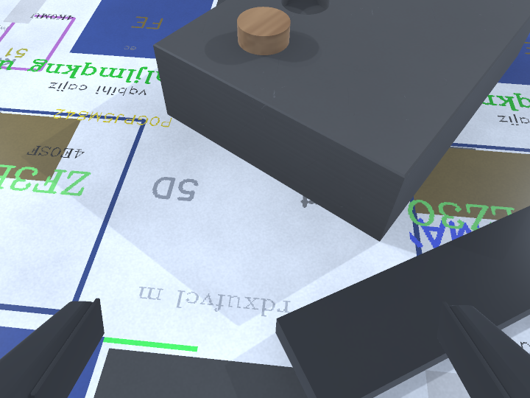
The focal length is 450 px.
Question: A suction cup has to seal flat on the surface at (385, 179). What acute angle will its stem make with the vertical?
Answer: roughly 90 deg

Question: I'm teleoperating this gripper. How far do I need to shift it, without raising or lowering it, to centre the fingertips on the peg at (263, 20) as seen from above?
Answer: roughly 10cm

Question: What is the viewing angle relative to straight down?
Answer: roughly 38 deg

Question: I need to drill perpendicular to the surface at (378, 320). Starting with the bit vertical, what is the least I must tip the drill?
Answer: roughly 0 deg

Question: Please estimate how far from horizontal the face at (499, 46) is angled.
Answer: roughly 1 deg

